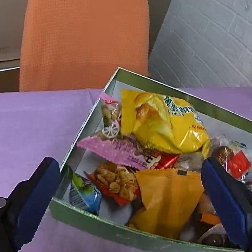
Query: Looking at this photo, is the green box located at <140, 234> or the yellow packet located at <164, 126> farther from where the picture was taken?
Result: the yellow packet
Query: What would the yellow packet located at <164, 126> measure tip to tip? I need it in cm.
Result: Around 8.8 cm long.
